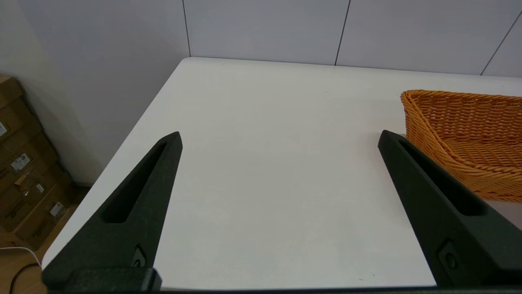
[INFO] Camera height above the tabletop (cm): 29.2
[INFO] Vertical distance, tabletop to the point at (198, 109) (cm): 0.0
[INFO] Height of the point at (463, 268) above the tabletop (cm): 22.2
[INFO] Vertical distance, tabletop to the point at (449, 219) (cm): 22.8
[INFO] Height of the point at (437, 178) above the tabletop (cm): 22.7
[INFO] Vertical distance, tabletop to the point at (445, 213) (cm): 22.8
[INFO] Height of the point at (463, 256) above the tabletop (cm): 22.5
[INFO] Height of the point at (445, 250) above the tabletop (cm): 21.9
